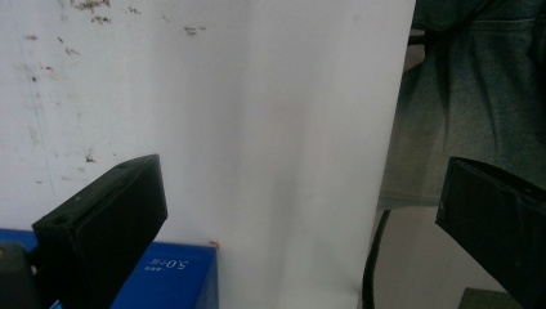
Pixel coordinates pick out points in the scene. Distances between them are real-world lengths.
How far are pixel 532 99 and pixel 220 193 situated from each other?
341 mm

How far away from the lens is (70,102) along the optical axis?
0.230m

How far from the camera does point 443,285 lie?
1015mm

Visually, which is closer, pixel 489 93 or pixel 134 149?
pixel 134 149

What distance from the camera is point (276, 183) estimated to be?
0.802ft

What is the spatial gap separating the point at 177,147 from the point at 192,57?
2.97 inches

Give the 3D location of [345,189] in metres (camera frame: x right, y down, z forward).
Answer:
(0.063, 0.031, 0.243)

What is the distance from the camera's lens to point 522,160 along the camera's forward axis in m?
0.319

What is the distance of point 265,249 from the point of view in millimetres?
266

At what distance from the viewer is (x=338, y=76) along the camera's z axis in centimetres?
21.4

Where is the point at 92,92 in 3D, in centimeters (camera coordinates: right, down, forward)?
(-14.8, -5.1, 22.7)

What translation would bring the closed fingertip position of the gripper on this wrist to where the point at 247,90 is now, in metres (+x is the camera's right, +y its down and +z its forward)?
(-0.030, -0.058, 0.107)

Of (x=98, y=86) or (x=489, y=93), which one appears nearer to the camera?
(x=98, y=86)

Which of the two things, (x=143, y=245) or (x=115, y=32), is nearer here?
(x=143, y=245)

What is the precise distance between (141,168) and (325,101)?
169 millimetres

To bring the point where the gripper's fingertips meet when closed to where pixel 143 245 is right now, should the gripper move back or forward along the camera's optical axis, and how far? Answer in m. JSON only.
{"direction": "back", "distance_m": 0.036}

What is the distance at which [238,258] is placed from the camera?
0.888 ft

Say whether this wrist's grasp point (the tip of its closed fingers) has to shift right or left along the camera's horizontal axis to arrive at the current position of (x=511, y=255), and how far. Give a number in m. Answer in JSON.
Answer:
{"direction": "right", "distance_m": 0.048}

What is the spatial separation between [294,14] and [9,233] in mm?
327

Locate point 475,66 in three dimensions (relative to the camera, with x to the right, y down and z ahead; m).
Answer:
(0.230, -0.101, 0.315)

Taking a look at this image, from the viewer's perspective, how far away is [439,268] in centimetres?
99.3

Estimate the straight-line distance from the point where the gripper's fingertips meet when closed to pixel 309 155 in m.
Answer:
0.123

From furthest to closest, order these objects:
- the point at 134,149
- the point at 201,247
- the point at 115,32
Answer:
the point at 201,247
the point at 134,149
the point at 115,32

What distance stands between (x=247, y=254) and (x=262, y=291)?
0.154ft

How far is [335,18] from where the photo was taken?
202mm

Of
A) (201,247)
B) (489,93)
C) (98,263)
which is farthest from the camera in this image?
(489,93)

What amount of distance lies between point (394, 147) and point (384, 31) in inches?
7.23
